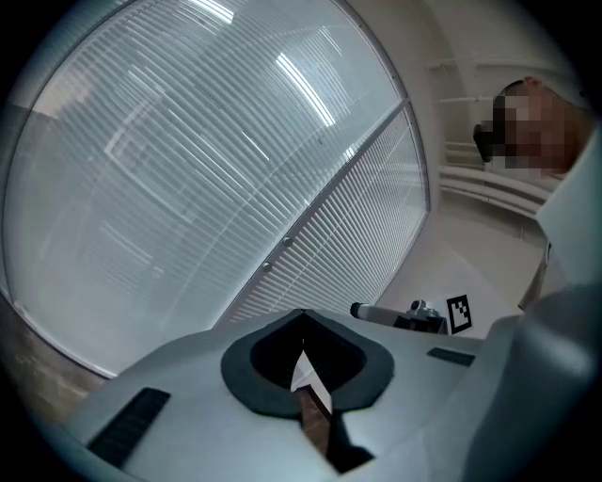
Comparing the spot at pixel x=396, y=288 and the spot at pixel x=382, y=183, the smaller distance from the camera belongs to the spot at pixel x=382, y=183.
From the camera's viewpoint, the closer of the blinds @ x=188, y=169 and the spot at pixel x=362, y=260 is the blinds @ x=188, y=169.
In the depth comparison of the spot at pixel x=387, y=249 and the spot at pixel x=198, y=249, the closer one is the spot at pixel x=198, y=249.
